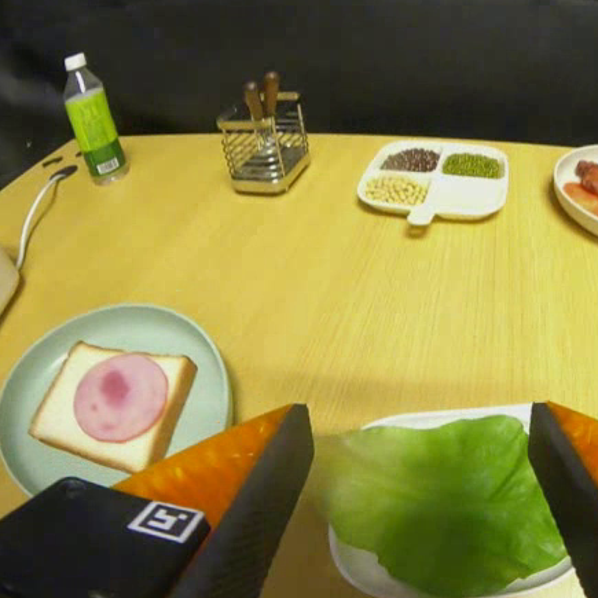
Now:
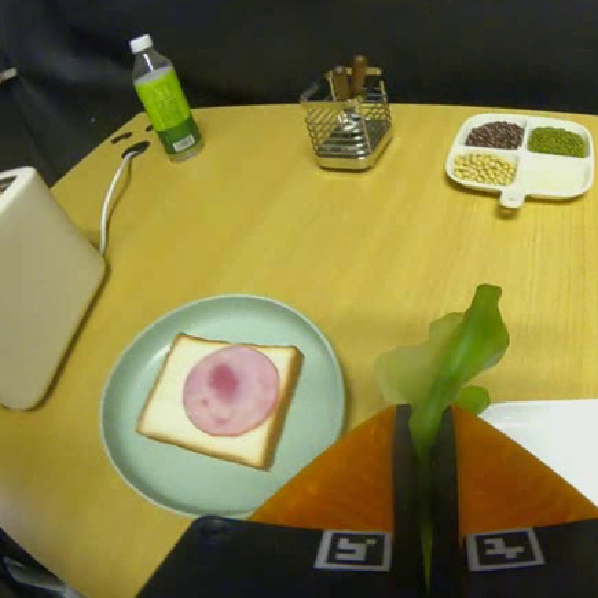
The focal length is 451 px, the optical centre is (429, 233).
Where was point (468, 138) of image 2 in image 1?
[383, 163]
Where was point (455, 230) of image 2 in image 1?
[363, 249]
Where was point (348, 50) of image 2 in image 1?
[266, 71]
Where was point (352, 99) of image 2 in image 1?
[266, 119]
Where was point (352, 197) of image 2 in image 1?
[264, 218]
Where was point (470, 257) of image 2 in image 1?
[376, 274]
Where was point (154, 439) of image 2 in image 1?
[45, 442]
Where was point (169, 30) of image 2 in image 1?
[105, 55]
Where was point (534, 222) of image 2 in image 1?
[443, 240]
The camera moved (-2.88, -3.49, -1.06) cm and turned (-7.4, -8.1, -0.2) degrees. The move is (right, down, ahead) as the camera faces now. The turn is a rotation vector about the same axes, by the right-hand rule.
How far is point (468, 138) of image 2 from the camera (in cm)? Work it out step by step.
In image 1: (383, 163)
Lens distortion: too large to triangulate
Estimated depth ≈ 53.7 cm
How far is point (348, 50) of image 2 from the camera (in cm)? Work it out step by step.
In image 1: (266, 71)
Lens distortion: too large to triangulate
Estimated depth ≈ 63.8 cm
